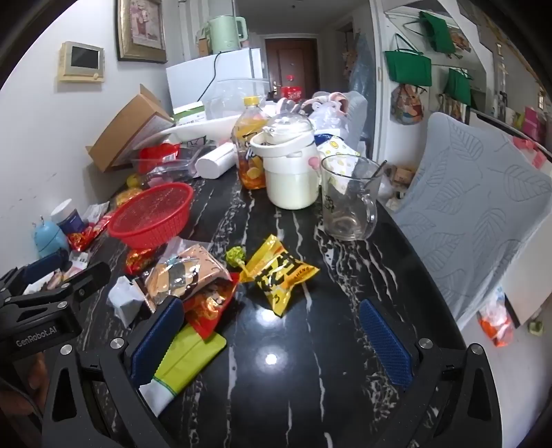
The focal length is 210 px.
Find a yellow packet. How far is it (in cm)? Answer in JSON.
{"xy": [281, 276], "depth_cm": 23.3}
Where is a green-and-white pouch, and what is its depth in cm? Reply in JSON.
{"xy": [183, 362], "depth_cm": 17.7}
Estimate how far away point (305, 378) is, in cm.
16.7
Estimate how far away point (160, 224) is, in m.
0.29
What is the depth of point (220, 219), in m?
0.39
